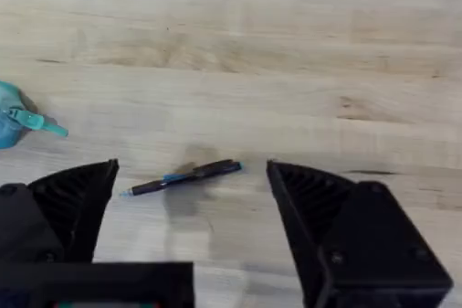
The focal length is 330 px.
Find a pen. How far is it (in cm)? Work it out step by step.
Location: (220, 167)
Edge pixels: (121, 192), (240, 163)
Apparent size = √((240 − 121)² + (192 − 163)²) = 122 px
Actual size ≈ 14.5 cm
Depth = focal length × actual size / apparent size = 330 × 14.5 / 122 = 39.2 cm
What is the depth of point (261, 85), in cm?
39.4
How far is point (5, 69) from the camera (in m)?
0.425
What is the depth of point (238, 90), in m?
0.396
